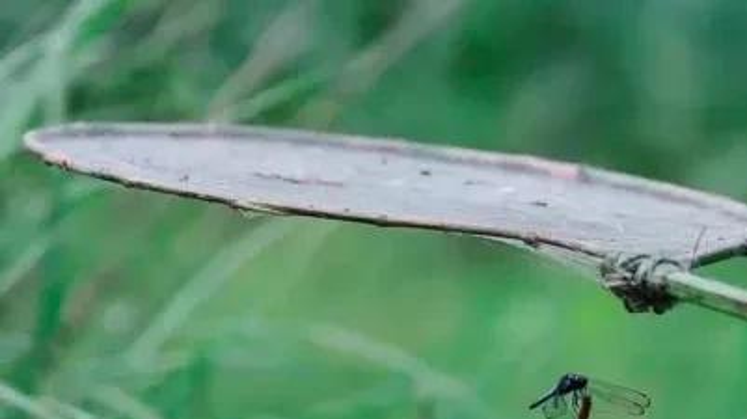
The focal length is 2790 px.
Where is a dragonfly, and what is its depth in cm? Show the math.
Pixel: (593, 390)
Opposite edges: (531, 403), (651, 399)
Size in pixels = √((651 - 531)² + (403 - 399)²) = 120 px
True size ≈ 4.4 cm
Distance from the camera = focal length × true size / size in pixels = 2790 × 4.4 / 120 = 102.3 cm
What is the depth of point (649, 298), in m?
0.889
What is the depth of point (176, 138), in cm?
112.4
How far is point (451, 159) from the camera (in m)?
1.150
